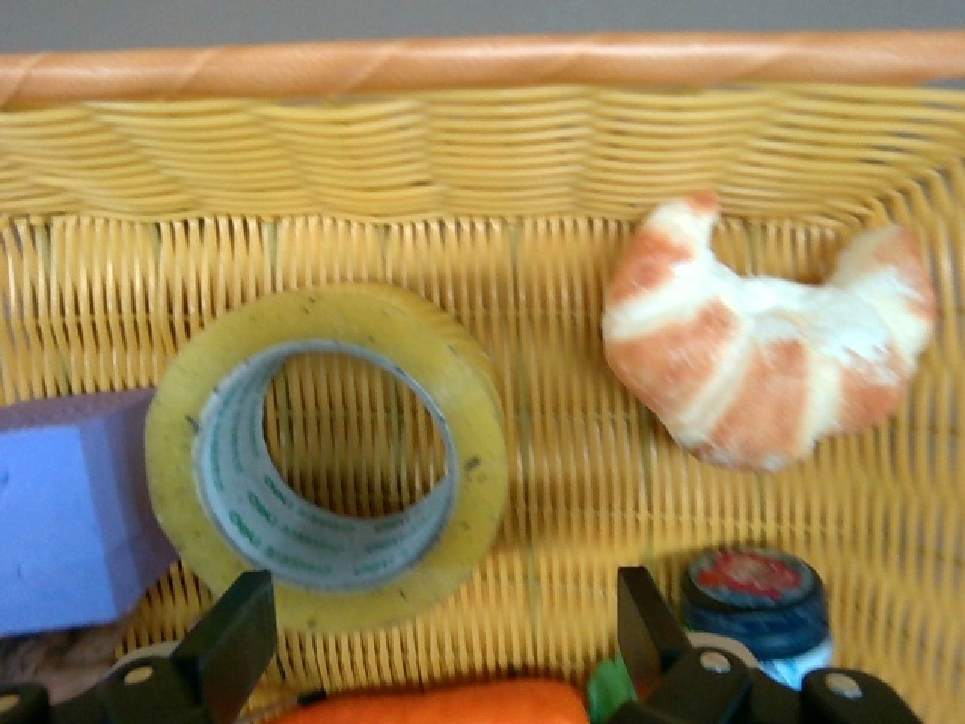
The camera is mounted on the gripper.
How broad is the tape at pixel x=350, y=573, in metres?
0.110
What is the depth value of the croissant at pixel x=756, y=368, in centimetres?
17.0
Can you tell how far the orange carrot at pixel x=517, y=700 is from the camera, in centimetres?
22.0
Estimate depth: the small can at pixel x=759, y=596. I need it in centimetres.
19.7
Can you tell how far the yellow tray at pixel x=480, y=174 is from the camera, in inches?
7.1
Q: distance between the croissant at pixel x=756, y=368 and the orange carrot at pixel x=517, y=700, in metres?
0.152
